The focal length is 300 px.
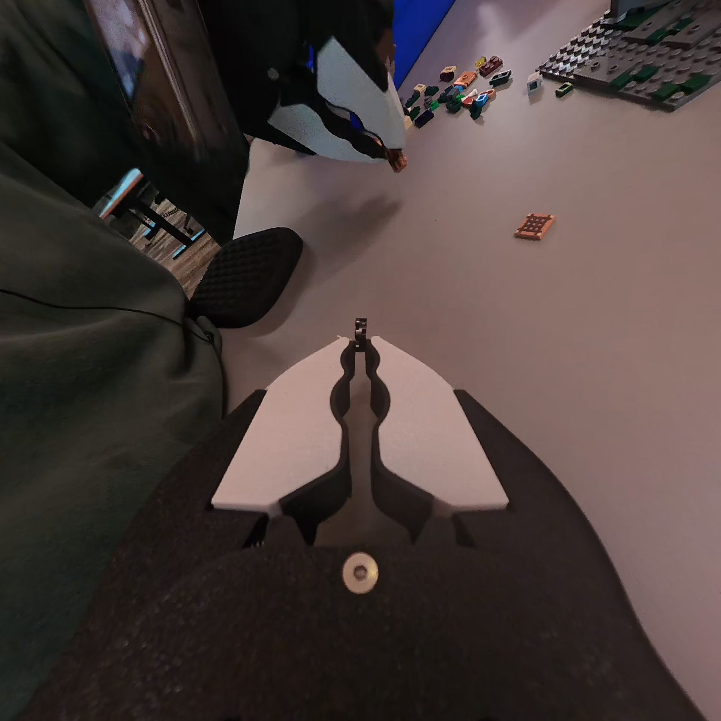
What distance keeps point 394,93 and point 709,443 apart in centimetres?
23.0

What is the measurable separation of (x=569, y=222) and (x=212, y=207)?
50.83 inches

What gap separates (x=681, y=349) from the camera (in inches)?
4.70

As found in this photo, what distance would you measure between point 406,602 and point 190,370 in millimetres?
266

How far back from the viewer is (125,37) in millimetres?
100

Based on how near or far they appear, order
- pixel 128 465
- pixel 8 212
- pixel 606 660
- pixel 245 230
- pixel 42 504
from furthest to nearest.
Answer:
pixel 245 230
pixel 8 212
pixel 128 465
pixel 42 504
pixel 606 660

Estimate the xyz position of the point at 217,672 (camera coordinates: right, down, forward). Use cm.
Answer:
(-1.9, 4.1, 4.0)

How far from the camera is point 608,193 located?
6.51 inches

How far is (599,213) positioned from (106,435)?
0.317 metres

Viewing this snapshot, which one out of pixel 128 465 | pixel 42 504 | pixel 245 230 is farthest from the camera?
pixel 245 230

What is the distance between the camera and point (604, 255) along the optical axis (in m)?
0.152

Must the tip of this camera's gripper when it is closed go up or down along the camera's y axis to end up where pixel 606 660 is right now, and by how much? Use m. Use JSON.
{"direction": "down", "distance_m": 0.049}

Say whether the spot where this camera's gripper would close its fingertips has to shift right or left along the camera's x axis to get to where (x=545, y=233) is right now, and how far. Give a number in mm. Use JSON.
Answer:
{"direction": "right", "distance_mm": 107}

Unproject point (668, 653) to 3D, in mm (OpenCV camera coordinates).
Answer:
(91, 87, 90)

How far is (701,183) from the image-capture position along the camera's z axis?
0.467 ft

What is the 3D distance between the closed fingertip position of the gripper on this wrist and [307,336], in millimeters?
119

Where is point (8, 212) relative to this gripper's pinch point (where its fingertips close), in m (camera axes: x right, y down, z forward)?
(-0.251, -0.097, 0.071)

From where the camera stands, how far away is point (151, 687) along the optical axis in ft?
0.127

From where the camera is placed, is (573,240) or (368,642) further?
(573,240)

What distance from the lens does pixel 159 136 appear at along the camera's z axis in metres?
0.106

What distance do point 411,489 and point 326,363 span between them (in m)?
0.055

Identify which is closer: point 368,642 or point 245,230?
point 368,642

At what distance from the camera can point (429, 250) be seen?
8.71 inches

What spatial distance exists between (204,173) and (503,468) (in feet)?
0.455

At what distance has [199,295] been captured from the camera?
37.5 cm

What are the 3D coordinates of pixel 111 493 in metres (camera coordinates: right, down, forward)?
(-0.145, 0.078, 0.177)

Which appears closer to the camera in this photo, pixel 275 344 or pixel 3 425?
pixel 3 425
